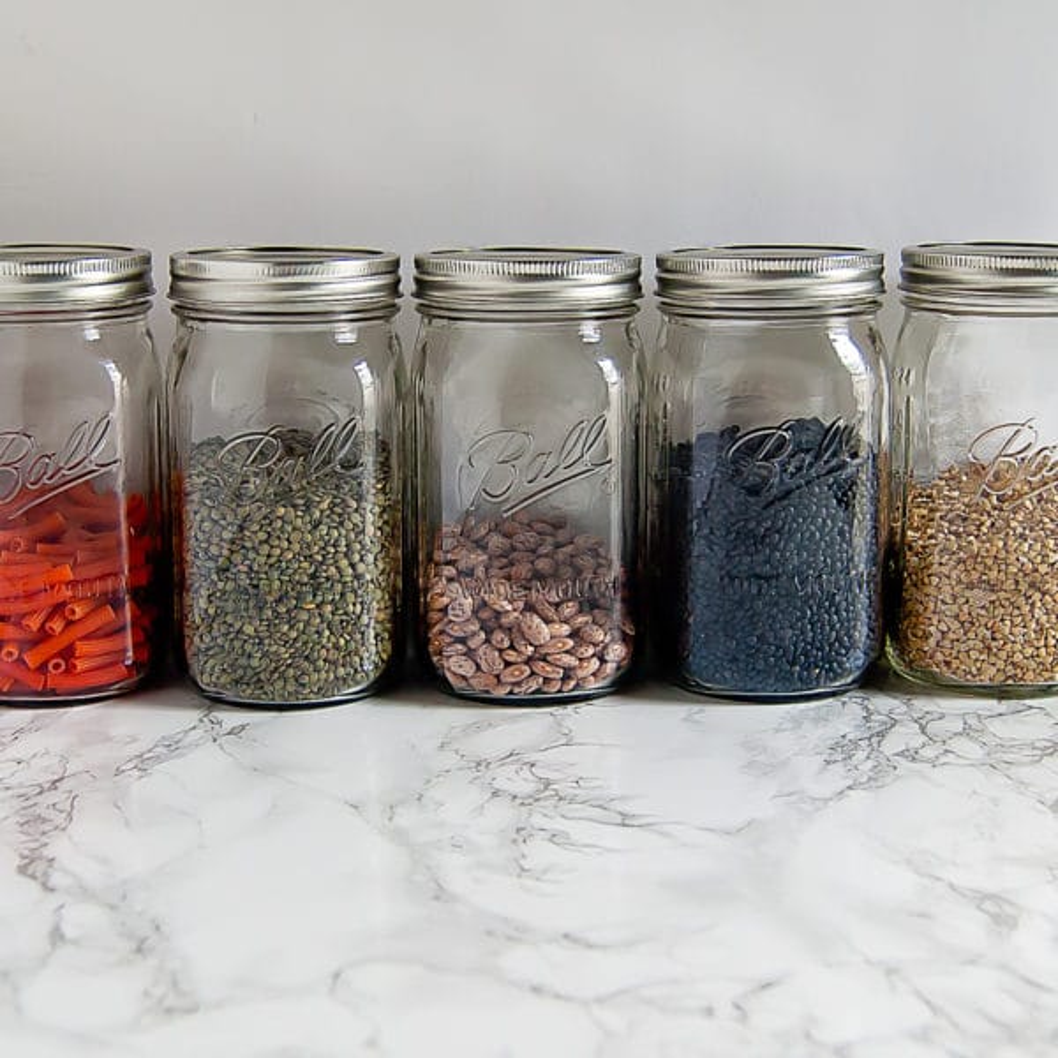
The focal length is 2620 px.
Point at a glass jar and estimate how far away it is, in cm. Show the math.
Location: (286, 473)
Edges: (283, 251), (290, 702)
Size in the image = √((290 − 283)² + (702 − 251)²) = 451 px
Actual size ≈ 17.5 cm
Depth = focal length × actual size / size in the image = 2620 × 17.5 / 451 = 101.7 cm
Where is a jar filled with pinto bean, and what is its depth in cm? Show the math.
Location: (528, 471)
Edges: (528, 249), (528, 700)
Size in the image = 700 − 249 = 451 px
Actual size ≈ 17.7 cm
Depth = focal length × actual size / size in the image = 2620 × 17.7 / 451 = 102.8 cm
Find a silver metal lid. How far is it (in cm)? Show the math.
Location: (526, 281)
Edges: (415, 281), (639, 281)
Size in the image = 639 − 415 = 224 px
Actual size ≈ 8.6 cm
Depth = focal length × actual size / size in the image = 2620 × 8.6 / 224 = 100.6 cm
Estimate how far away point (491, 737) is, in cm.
100.0
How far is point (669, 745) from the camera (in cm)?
99.2
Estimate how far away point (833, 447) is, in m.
1.020
